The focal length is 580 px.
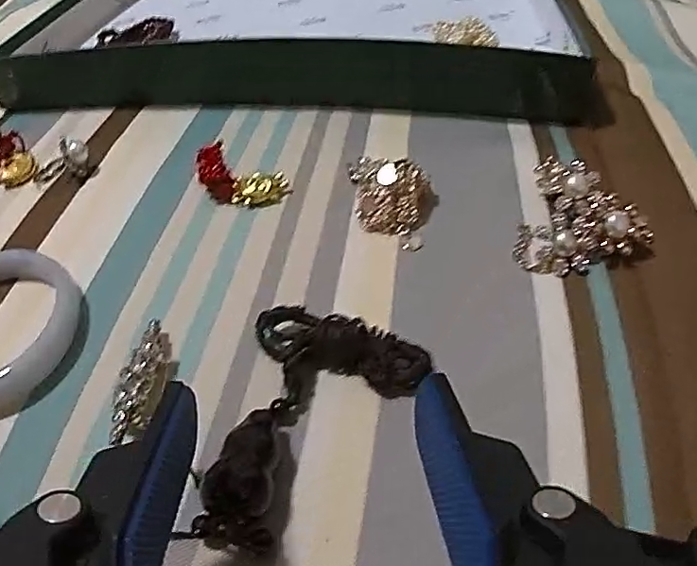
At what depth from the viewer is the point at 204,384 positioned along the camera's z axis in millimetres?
159

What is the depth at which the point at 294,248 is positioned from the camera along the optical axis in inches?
7.81

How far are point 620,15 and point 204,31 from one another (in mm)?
298

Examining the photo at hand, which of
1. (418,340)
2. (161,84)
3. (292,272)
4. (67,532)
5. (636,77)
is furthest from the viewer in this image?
(636,77)

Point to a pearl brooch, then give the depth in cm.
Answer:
(585, 221), 18.6 cm

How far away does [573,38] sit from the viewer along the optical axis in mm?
269

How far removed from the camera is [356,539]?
0.417 ft

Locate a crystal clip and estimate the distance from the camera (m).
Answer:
[141, 391], 0.149 m

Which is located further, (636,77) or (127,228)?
(636,77)

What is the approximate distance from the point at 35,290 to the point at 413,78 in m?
0.18

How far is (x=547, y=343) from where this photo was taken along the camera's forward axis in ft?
0.55

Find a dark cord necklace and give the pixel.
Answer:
[342, 348]

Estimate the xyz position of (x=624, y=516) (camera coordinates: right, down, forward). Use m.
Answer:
(0.070, 0.059, 0.125)

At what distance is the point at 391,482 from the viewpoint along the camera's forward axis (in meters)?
0.14

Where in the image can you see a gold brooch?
(393, 193)

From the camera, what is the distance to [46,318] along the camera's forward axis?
17.7 cm

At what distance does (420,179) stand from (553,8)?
7.52 inches

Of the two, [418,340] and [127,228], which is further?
[127,228]

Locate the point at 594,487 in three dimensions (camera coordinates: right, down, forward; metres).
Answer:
(0.063, 0.052, 0.132)

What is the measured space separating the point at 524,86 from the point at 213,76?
5.79 inches

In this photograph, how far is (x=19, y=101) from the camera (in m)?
0.28

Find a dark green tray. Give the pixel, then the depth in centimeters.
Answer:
[283, 79], 25.9 centimeters
